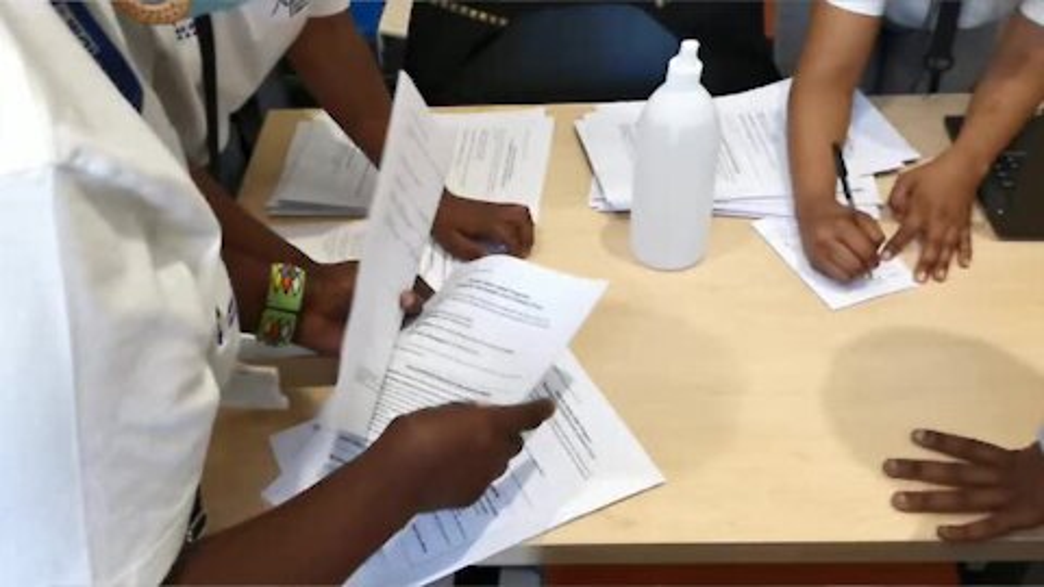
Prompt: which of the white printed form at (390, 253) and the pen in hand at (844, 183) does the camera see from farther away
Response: the pen in hand

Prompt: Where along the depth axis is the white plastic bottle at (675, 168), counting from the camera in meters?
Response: about 1.48m

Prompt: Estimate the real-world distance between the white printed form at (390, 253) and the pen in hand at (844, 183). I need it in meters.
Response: about 0.57m

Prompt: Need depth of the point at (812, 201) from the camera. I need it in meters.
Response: about 1.60m

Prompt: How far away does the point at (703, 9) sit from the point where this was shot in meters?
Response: about 2.14m

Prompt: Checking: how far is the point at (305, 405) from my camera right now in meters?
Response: about 1.45m

